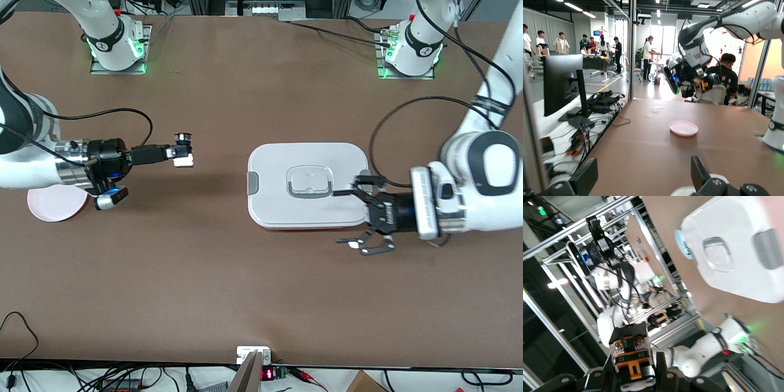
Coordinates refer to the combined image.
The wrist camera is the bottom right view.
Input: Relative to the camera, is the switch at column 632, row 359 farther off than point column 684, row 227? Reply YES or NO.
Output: NO
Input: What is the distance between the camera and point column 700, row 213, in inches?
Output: Roughly 16.0 inches from the viewpoint.
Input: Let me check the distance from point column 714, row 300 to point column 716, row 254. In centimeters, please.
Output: About 71.2 centimeters, straight-line.
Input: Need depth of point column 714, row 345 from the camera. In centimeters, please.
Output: About 91.6 centimeters from the camera.
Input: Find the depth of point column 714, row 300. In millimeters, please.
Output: 1099 millimeters, roughly.
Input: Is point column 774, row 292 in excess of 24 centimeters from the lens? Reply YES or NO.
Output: YES
